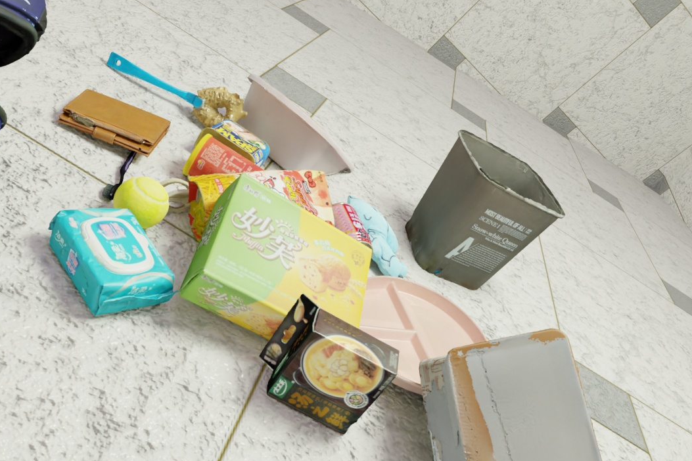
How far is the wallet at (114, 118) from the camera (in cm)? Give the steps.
Edges: (67, 103), (160, 140)
Physical size ~ 14.7 cm
Apparent size = sqrt((160 - 67)**2 + (140 - 103)**2) = 100 px
Focal length ~ 600 px
Depth = focal length * physical size / apparent size = 600 * 14.7 / 100 = 88.2 cm
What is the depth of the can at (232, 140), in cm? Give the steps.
Edges: (202, 129), (269, 153)
Physical size ~ 11.7 cm
Apparent size = sqrt((269 - 202)**2 + (153 - 129)**2) = 71 px
Depth = focal length * physical size / apparent size = 600 * 11.7 / 71 = 98.9 cm
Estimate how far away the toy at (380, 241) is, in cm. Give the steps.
Edges: (363, 200), (396, 276)
Physical size ~ 14.2 cm
Apparent size = sqrt((396 - 363)**2 + (276 - 200)**2) = 83 px
Depth = focal length * physical size / apparent size = 600 * 14.2 / 83 = 102.7 cm
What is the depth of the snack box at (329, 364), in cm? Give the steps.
Edges: (272, 336), (377, 398)
Physical size ~ 13.4 cm
Apparent size = sqrt((377 - 272)**2 + (398 - 336)**2) = 122 px
Depth = focal length * physical size / apparent size = 600 * 13.4 / 122 = 65.9 cm
